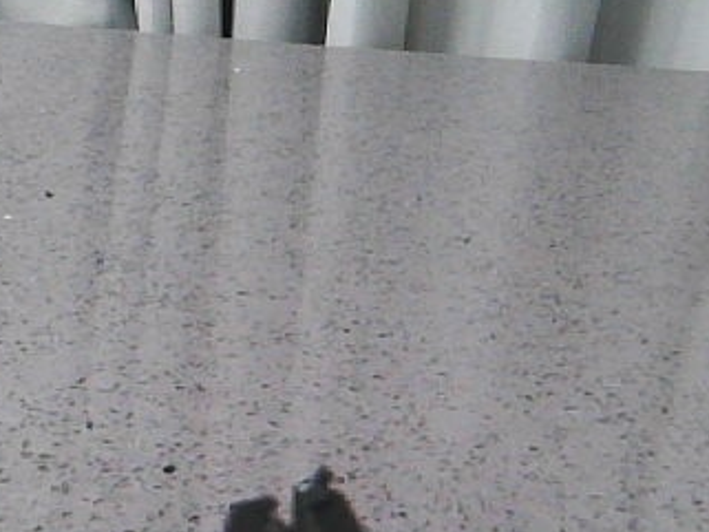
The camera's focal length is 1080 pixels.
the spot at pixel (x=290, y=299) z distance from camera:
13.5 inches
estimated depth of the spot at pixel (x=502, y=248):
15.7 inches
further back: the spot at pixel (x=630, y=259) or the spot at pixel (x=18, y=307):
The spot at pixel (x=630, y=259)
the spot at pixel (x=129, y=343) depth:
12.1 inches
